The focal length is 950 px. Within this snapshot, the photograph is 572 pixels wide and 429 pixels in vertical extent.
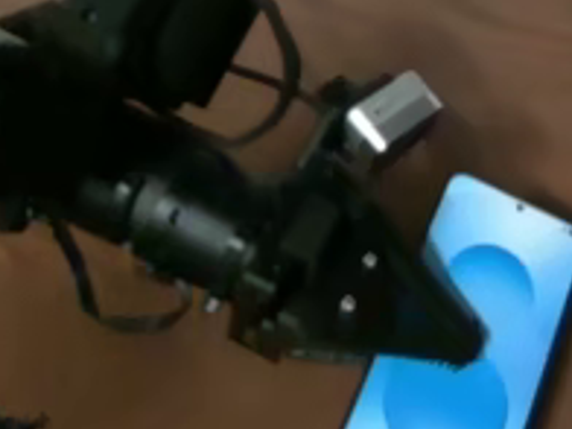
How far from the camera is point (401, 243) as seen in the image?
39.5 cm

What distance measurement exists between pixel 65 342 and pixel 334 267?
0.228 meters

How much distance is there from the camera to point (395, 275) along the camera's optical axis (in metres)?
0.394

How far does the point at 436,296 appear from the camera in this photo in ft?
1.302

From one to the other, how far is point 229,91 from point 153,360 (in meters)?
0.195

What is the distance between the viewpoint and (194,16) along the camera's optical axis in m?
0.404

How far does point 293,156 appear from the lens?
1.921 ft

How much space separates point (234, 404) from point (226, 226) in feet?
0.461

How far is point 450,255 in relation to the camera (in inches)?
16.95

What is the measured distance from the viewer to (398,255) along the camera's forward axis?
39.5cm

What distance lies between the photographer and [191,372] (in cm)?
51.9

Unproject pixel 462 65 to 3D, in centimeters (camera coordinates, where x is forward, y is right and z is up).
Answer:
(57.6, 11.0, 9.2)

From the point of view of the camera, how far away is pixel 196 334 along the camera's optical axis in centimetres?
53.1

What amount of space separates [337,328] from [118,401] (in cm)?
17.8

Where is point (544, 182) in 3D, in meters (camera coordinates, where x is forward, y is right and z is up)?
(0.502, 0.141, 0.017)

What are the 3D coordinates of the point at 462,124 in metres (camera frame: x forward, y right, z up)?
(0.549, 0.104, 0.053)
